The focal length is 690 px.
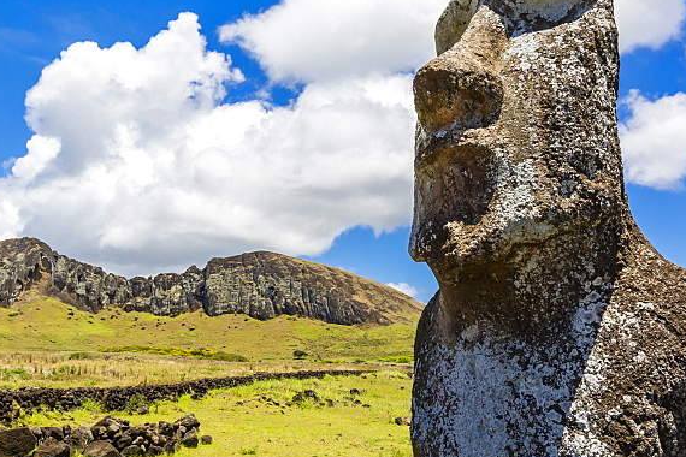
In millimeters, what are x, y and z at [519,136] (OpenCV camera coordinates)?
(699, -369, 2771)

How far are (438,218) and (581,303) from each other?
25.8 inches

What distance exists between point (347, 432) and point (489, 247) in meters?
23.4

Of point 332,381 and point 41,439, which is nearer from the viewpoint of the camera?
point 41,439

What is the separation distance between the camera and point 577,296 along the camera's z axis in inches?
111

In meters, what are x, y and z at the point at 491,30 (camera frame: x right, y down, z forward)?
(0.68, -0.91, 3.18)

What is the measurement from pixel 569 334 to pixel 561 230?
1.40 feet

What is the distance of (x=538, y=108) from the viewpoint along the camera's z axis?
282 cm

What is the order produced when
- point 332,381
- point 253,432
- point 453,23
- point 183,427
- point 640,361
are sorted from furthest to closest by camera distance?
point 332,381, point 253,432, point 183,427, point 453,23, point 640,361

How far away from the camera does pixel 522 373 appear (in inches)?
111

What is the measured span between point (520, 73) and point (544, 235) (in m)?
0.73

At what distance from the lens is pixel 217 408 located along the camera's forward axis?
100 feet

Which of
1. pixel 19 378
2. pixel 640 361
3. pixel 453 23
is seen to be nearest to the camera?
pixel 640 361

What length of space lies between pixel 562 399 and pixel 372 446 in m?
19.7

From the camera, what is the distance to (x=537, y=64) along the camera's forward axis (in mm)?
2922

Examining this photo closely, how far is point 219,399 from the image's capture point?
3375 cm

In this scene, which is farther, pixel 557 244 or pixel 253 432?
pixel 253 432

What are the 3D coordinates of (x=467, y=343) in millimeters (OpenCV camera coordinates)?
(527, 485, 2988)

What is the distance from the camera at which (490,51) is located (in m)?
3.09

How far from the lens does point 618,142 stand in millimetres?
2963

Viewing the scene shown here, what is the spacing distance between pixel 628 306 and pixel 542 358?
0.40 meters

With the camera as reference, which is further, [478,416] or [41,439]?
[41,439]

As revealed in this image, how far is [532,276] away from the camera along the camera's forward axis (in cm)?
278
